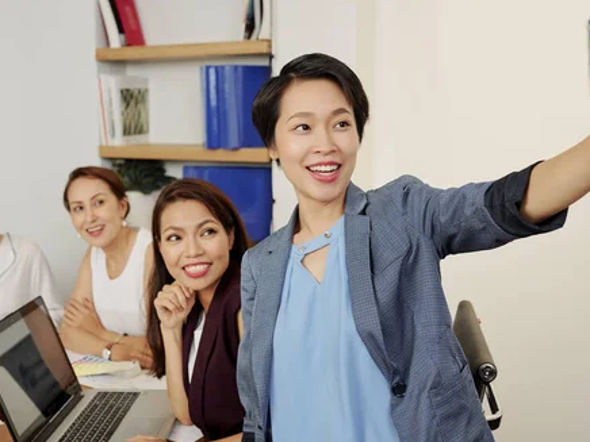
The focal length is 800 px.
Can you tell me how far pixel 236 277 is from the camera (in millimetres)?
2007

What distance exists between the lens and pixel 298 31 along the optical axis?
10.4 feet

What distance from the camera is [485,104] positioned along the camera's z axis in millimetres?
3105

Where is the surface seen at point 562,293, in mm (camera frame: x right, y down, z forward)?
(1011, 277, 3041)

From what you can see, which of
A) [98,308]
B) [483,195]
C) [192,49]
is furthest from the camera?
[192,49]

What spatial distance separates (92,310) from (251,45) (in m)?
1.28

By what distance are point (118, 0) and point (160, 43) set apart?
28 cm

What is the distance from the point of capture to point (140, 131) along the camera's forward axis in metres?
3.90

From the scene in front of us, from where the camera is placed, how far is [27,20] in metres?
3.92

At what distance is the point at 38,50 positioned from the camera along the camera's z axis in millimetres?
3917

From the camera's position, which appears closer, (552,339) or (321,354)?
(321,354)

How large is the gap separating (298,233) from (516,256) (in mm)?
1735

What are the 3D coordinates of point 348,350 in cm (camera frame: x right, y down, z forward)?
(9, 23, 138)

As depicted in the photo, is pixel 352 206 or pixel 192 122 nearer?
pixel 352 206

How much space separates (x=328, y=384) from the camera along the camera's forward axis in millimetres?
1395

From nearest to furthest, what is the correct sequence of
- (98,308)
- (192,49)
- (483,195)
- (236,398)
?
1. (483,195)
2. (236,398)
3. (98,308)
4. (192,49)

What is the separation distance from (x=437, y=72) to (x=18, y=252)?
1763 millimetres

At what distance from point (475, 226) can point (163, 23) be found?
2.92 metres

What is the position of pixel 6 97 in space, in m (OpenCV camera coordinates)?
(-1.47, -0.63, 4.04)

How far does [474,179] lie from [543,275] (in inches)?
17.8

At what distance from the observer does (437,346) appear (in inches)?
53.2

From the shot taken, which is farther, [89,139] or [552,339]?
[89,139]

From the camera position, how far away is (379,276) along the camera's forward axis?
1.38 meters
